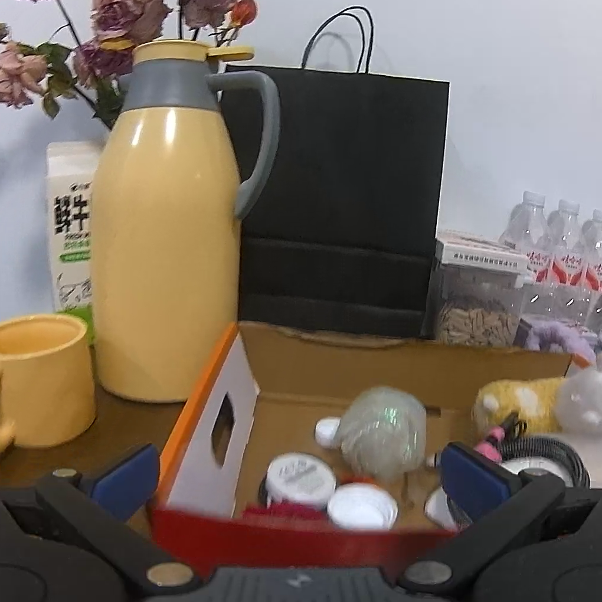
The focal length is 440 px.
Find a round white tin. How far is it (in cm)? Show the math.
Pixel: (301, 473)
Opposite edges: (266, 476), (336, 484)
Apparent size = √((336 − 266)² + (484 − 476)²) = 70 px
Real size ≈ 4.2 cm
Depth = focal length × real size ÷ apparent size = 440 × 4.2 ÷ 70 = 26.4 cm
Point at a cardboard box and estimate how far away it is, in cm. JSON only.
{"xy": [298, 533], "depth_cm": 15.7}
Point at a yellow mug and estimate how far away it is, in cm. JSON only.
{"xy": [32, 386], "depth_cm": 26.8}
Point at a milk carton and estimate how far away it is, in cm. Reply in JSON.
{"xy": [69, 226], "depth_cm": 41.4}
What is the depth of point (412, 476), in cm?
28.9
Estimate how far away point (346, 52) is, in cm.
49.8
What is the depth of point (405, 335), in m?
0.501
